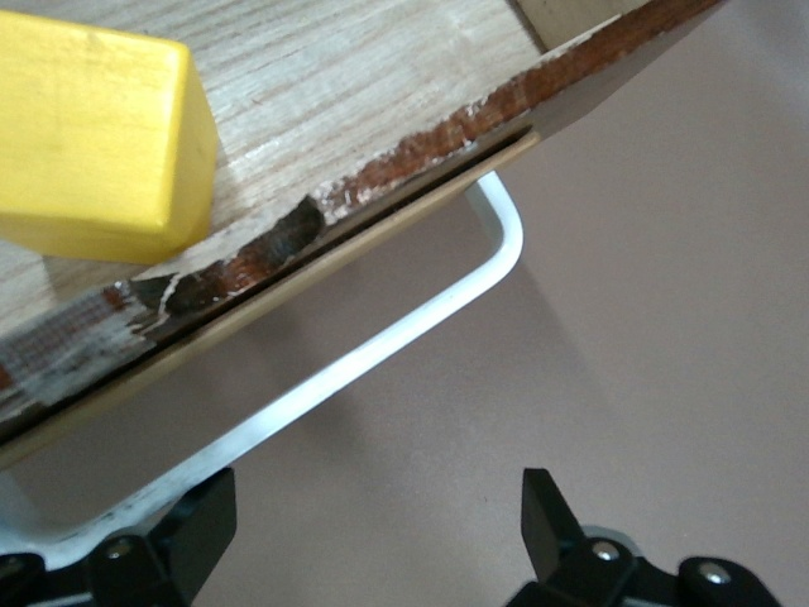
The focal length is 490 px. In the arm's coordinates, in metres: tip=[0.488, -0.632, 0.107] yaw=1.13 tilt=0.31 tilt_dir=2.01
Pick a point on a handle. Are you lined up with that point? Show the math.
Handle: at (63, 546)
Spot straight below the gripper: (349, 449)
Error right in the picture: about -0.080 m
Error up in the picture: about 0.000 m
Picture right, in the arm's axes = (cos(yaw), sin(yaw)) = (cos(1.13), sin(1.13)) = (0.427, 0.904)
Picture up, in the arm's axes = (-sin(yaw), cos(yaw)) = (-0.904, 0.427)
Move = error right * picture right + error up * picture up = -0.080 * (0.427, 0.904) + 0.000 * (-0.904, 0.427) = (-0.034, -0.072) m
Target = tip + move = (0.488, -0.632) + (-0.034, -0.072) = (0.454, -0.704) m
Length of the move = sqrt((-0.034)^2 + (-0.072)^2) = 0.080 m
Lined up (within 0.02 m)? 0.080 >= 0.02, so no
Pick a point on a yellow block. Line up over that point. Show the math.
Yellow block: at (108, 129)
Spot straight below the gripper: (349, 449)
Error right in the picture: about -0.070 m
Error up in the picture: about 0.096 m
Picture right, in the arm's axes = (cos(yaw), sin(yaw)) = (cos(1.13), sin(1.13)) = (0.427, 0.904)
Picture up, in the arm's axes = (-sin(yaw), cos(yaw)) = (-0.904, 0.427)
Move = error right * picture right + error up * picture up = -0.070 * (0.427, 0.904) + 0.096 * (-0.904, 0.427) = (-0.117, -0.022) m
Target = tip + move = (0.488, -0.632) + (-0.117, -0.022) = (0.371, -0.654) m
Length of the move = sqrt((-0.117)^2 + (-0.022)^2) = 0.119 m
Lined up before moving (within 0.02 m)? 0.119 >= 0.02, so no
